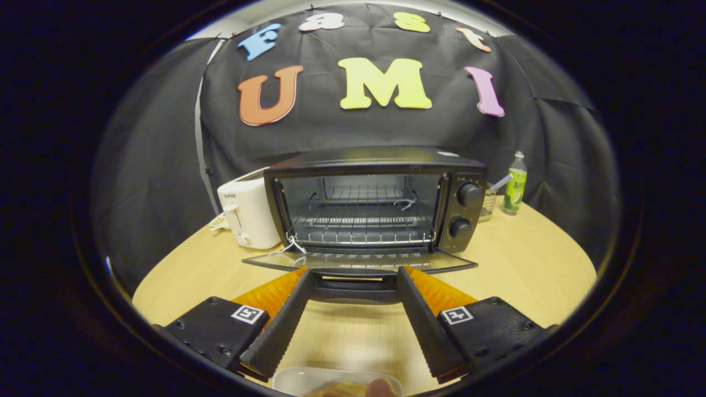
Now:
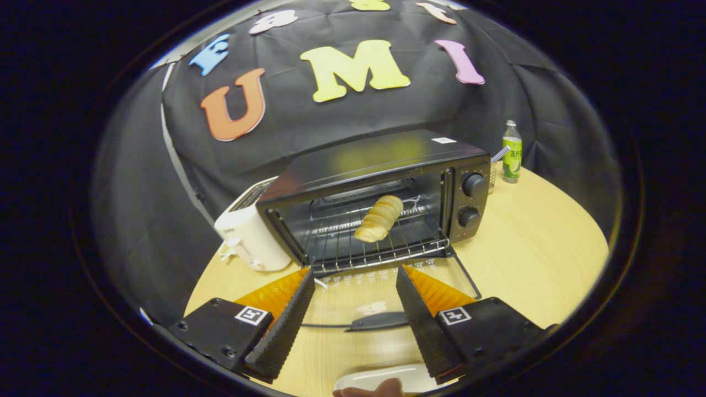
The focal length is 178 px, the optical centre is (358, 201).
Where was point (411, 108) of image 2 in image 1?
[428, 130]
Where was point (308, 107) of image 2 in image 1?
[333, 111]
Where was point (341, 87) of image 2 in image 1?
[367, 99]
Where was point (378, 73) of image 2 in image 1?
[404, 92]
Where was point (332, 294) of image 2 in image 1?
hidden
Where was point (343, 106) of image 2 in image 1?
[366, 116]
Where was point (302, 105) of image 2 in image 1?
[328, 108]
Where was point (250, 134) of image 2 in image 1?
[274, 124]
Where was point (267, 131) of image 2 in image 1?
[290, 125]
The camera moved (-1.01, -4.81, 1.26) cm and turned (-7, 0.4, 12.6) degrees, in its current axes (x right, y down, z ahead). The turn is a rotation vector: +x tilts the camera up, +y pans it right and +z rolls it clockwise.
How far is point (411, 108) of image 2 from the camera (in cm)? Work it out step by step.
In image 1: (428, 130)
Lens distortion: too large to triangulate
Depth by eye ≈ 51.4 cm
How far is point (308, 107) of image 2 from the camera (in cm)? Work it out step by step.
In image 1: (333, 111)
Lens distortion: too large to triangulate
Depth by eye ≈ 49.4 cm
